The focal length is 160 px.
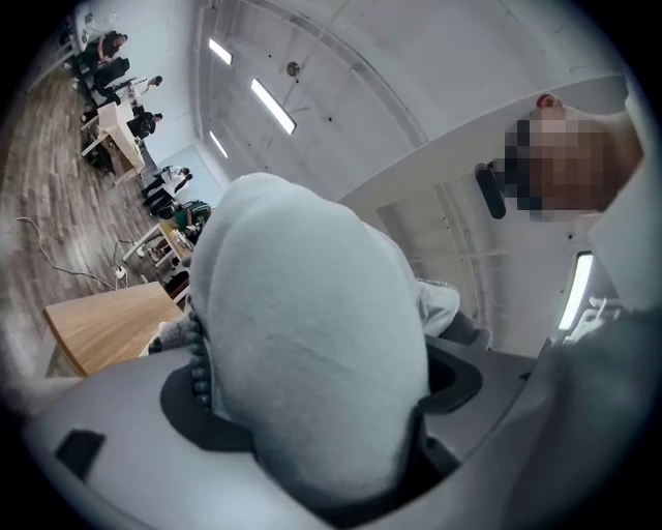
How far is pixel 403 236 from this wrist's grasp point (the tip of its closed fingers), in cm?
284.6

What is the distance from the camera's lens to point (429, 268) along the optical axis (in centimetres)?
260.9

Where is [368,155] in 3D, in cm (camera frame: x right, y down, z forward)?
(58.0, -159.2, 205.3)

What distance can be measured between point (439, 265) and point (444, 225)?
83.8 centimetres

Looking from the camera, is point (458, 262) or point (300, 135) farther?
point (300, 135)

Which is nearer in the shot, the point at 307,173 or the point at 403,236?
the point at 403,236

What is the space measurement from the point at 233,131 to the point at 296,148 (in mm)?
3025

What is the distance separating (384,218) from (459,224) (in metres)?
1.204

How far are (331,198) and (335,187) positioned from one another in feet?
1.085

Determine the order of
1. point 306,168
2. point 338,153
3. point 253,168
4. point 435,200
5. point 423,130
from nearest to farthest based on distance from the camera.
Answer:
point 423,130, point 435,200, point 338,153, point 306,168, point 253,168

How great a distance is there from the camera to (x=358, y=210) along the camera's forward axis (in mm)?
1213

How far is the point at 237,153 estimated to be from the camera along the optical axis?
13.344 ft

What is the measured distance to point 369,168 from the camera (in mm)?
2206

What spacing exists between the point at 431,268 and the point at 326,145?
2.931 m

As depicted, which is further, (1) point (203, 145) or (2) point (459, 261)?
(1) point (203, 145)

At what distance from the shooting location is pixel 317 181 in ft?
10.651

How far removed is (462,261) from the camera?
1.959 metres

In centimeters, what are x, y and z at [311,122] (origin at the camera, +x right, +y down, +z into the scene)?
(-31.8, -241.9, 217.9)

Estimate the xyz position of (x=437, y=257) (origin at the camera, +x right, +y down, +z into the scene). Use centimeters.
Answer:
(179.5, -7.1, 232.8)

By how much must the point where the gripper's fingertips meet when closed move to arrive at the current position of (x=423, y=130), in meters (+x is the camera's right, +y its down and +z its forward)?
(1.003, -1.470, 1.134)

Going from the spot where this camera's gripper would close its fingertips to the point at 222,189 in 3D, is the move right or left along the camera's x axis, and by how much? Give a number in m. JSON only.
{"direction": "left", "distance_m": 3.404}

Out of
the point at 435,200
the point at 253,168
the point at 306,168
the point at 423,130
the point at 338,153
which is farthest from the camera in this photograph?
the point at 253,168

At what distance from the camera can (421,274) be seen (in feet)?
9.426

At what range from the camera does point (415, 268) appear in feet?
9.488

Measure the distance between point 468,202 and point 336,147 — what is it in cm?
214.0

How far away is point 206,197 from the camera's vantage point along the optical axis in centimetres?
381.6
